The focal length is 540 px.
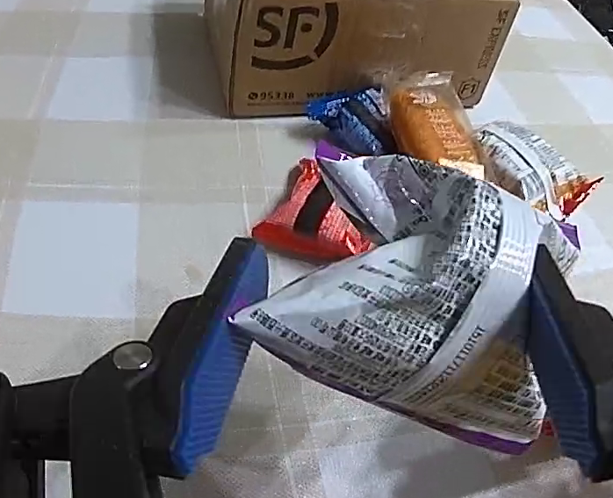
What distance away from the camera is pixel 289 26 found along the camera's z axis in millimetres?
320

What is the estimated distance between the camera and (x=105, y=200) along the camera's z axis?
31.3cm

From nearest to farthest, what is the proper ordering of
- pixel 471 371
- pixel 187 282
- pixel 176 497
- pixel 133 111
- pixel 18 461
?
pixel 18 461
pixel 471 371
pixel 176 497
pixel 187 282
pixel 133 111

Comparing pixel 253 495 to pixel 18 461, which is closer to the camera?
pixel 18 461

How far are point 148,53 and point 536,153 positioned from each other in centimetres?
30.8

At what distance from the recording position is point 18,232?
287mm

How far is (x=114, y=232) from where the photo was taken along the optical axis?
0.982 ft

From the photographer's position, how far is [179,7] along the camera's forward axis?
0.462 metres

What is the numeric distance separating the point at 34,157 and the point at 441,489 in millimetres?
302

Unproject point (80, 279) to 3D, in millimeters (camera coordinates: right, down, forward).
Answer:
(-122, 22, 277)

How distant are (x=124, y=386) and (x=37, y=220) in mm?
255

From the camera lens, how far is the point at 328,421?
0.821 ft

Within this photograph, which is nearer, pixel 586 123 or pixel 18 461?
pixel 18 461

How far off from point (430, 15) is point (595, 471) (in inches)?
13.01

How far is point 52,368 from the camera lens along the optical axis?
0.244m

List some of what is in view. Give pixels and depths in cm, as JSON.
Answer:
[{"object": "checked table", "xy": [54, 230], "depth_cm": 29.3}, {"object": "white-and-purple snack bag", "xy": [423, 309], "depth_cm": 10.9}, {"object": "blue packet", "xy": [349, 116], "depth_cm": 34.8}, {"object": "open SF cardboard box", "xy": [353, 19], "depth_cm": 32.5}, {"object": "red packet", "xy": [309, 217], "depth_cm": 29.2}, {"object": "orange packet", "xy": [436, 129], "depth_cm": 31.5}]

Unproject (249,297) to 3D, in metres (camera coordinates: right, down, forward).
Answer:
(-0.012, 0.010, 0.115)

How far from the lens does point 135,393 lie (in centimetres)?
7.9
